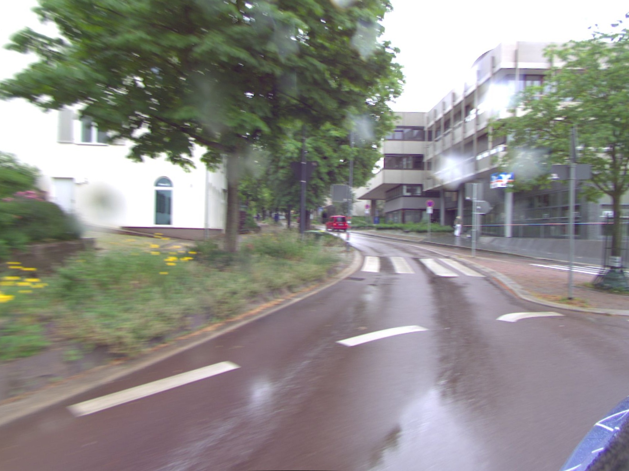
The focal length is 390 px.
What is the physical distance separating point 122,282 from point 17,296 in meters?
1.13

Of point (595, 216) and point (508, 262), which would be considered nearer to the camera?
point (508, 262)

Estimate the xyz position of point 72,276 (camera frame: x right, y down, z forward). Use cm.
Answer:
(-296, 48, 463)

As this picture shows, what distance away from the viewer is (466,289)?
910 cm

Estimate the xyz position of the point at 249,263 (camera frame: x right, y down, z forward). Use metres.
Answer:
(-1.39, 0.58, 8.34)

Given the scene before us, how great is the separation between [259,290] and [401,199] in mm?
45346

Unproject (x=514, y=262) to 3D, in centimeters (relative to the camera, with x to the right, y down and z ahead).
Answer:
(799, 104, 1613)

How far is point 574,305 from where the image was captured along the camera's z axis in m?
7.50

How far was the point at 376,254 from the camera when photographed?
18.4 metres

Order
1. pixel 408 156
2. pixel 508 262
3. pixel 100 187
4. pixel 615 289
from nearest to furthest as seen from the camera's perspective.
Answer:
1. pixel 615 289
2. pixel 508 262
3. pixel 100 187
4. pixel 408 156

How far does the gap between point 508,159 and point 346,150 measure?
8931 mm

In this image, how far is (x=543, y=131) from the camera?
34.2 ft

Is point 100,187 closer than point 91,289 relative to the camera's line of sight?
No

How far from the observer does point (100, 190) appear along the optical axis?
60.9ft

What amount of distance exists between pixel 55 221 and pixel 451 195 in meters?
47.2

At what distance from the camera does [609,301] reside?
26.5 ft

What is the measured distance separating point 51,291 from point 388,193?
5539 centimetres

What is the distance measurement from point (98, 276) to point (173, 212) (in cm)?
1489

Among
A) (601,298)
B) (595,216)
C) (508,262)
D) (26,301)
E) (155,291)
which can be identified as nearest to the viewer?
(26,301)

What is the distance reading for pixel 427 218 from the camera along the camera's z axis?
40.0 meters

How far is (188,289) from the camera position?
589cm

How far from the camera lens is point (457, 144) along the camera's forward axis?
122 ft

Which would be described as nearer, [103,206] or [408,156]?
[103,206]
